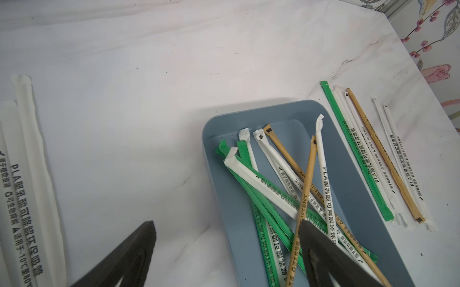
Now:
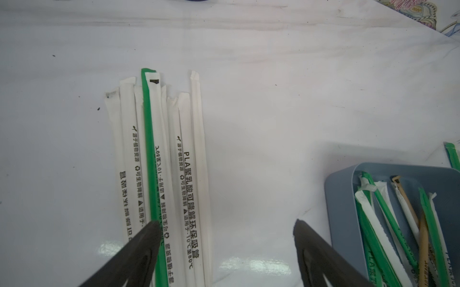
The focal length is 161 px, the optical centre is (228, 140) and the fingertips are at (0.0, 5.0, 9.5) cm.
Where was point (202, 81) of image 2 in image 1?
[36, 83]
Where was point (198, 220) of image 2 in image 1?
[38, 234]
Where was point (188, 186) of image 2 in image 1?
[20, 201]
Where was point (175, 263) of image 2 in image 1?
out of view
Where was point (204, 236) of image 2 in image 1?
[49, 248]
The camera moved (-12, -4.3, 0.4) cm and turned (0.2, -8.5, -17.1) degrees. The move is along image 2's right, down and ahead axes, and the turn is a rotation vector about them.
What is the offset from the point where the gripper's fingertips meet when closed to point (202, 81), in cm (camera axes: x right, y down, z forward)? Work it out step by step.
In image 1: (36, 83)
Lens distortion: small
Corrected for the turn = (36, 83) rotated by (-0.2, 8.5, 17.1) degrees = (106, 48)
Shift in x = 106 - 202 = -96 px
Pixels from centre = 106 - 228 = -122 px
Depth = (focal length × move right - pixels from centre × move ahead) / shift = (161 × (-12) - (-122) × 0.4) / (-96) = (-1932 - (-48.8)) / (-96) = -1883.2 / (-96) = 19.6 cm
Right of the camera ≈ -3.1 cm
Down from the camera ≈ -6.8 cm
From the fingertips = (right, down, depth) - fingertips = (-3.1, -6.8, 19.6) - (0.0, 5.0, 9.5) = (-3.1, -11.8, 10.1) cm
Would the fingertips close on that exact spot? no
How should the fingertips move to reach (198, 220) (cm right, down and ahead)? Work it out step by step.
In image 1: (38, 234)
Lens distortion: small
Corrected for the turn = (38, 234) rotated by (-0.2, 8.5, 17.1) degrees = (71, 173)
Shift in x = 71 - 198 = -127 px
Pixels from centre = 71 - 228 = -157 px
Depth = (focal length × move right - pixels from centre × move ahead) / shift = (161 × (-12) - (-157) × 0.4) / (-127) = (-1932 - (-62.8)) / (-127) = -1869.2 / (-127) = 14.7 cm
Right of the camera ≈ -2.8 cm
Down from the camera ≈ 6.9 cm
From the fingertips = (right, down, depth) - fingertips = (-2.8, 6.9, 14.7) - (0.0, 5.0, 9.5) = (-2.8, 1.9, 5.2) cm
Would the fingertips close on that exact spot? no
